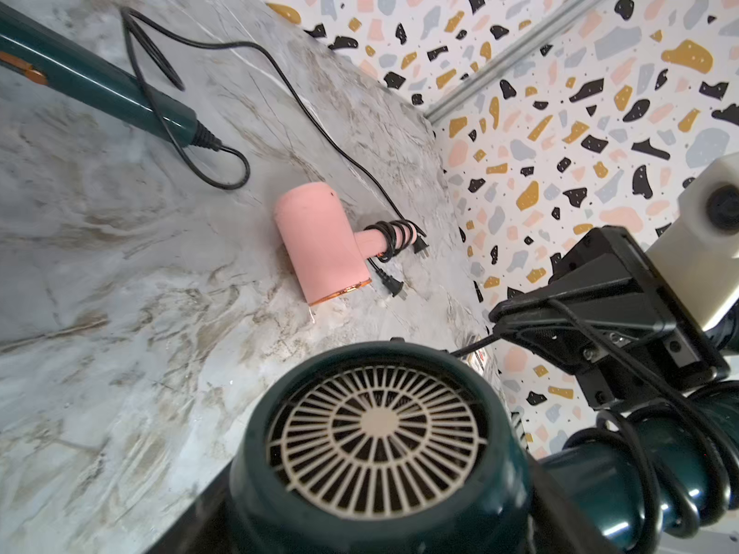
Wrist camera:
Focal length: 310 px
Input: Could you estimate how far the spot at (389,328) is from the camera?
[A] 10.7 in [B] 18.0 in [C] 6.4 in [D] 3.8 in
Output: B
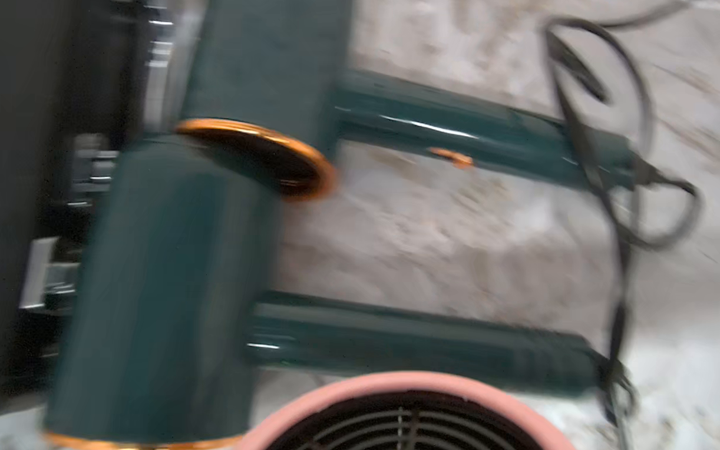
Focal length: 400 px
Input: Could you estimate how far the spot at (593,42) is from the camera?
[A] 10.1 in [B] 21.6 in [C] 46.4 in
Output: A
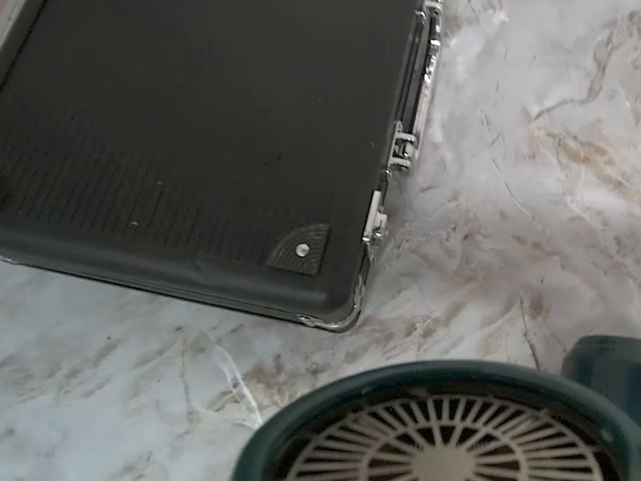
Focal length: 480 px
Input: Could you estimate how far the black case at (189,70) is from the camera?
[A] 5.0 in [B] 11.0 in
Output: B
